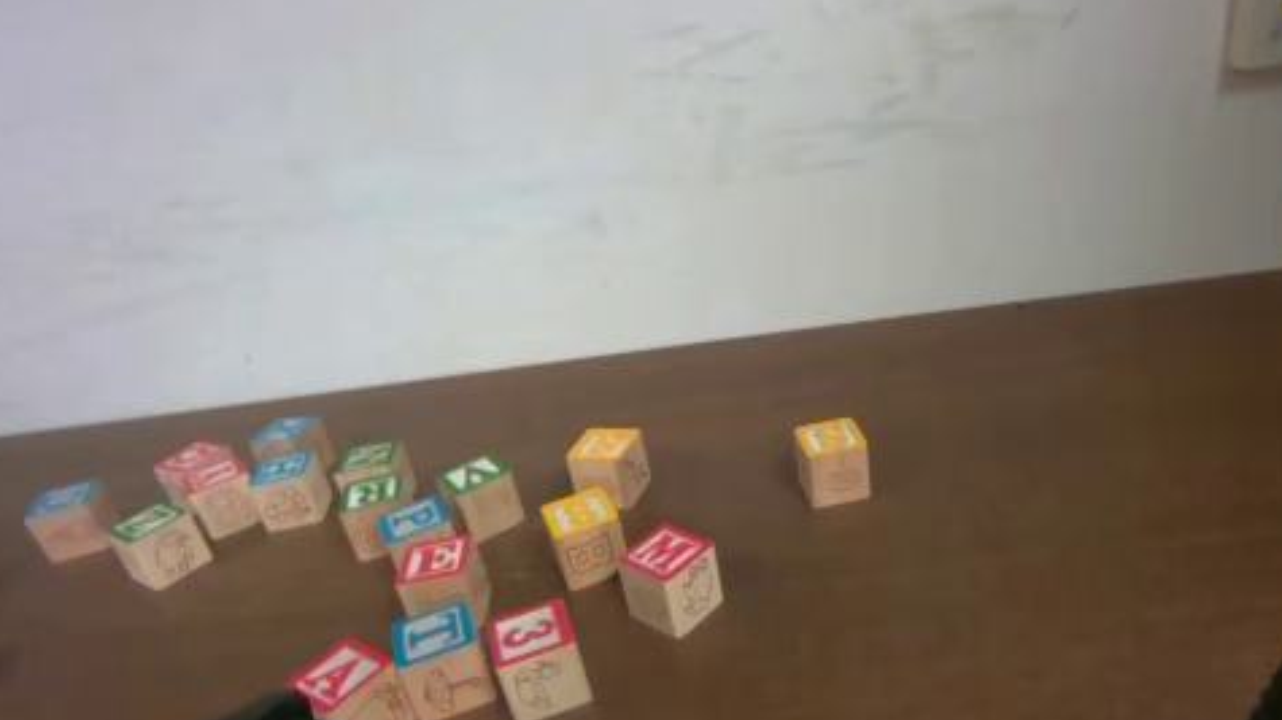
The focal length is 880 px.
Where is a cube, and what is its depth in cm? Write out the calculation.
Pixel: (438, 648)
Opposite edges: (425, 616), (457, 713)
Apparent span = sqrt((457 - 425)**2 + (713 - 616)**2) = 102 px
Actual span ~ 4.0 cm
Distance from the camera = focal length * actual span / apparent span = 880 * 4.0 / 102 = 34.5 cm
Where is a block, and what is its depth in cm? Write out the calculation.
Pixel: (533, 648)
Opposite edges: (521, 613), (553, 713)
Apparent span = sqrt((553 - 521)**2 + (713 - 613)**2) = 105 px
Actual span ~ 4.0 cm
Distance from the camera = focal length * actual span / apparent span = 880 * 4.0 / 105 = 33.5 cm
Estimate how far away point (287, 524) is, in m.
0.478
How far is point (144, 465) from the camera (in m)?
0.569
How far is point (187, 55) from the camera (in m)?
0.524
